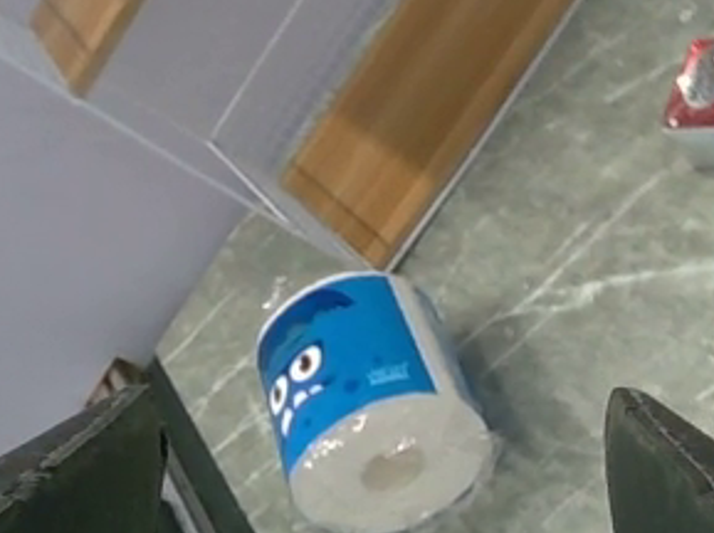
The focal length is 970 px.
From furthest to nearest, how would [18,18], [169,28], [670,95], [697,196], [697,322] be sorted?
[169,28], [18,18], [670,95], [697,196], [697,322]

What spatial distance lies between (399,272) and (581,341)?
7.01 inches

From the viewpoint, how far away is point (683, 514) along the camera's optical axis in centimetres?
10.0

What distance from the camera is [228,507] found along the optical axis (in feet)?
2.295

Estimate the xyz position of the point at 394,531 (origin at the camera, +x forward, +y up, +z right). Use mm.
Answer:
(563, -155, 22)

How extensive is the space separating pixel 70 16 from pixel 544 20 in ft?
0.997

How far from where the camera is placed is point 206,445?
2.466 ft

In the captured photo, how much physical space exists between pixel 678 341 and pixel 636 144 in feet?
0.440

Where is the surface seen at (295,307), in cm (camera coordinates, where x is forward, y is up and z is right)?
(54.4, -2.3, -3.4)

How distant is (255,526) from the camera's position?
0.664 metres

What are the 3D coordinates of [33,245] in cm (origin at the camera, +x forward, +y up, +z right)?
(82.9, 1.7, -27.0)

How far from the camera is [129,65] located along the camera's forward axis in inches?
30.35

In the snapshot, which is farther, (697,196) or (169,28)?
(169,28)

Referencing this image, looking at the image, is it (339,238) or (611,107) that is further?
(339,238)

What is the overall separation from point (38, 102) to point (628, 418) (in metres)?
0.730

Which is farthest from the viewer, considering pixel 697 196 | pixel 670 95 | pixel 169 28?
pixel 169 28

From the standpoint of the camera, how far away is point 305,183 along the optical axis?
790 mm

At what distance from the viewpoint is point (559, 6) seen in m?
0.648

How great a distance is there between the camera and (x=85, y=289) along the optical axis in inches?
34.01

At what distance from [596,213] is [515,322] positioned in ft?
0.258

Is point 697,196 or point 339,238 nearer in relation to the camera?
point 697,196

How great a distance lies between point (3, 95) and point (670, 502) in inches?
29.50

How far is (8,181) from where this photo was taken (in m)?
0.798
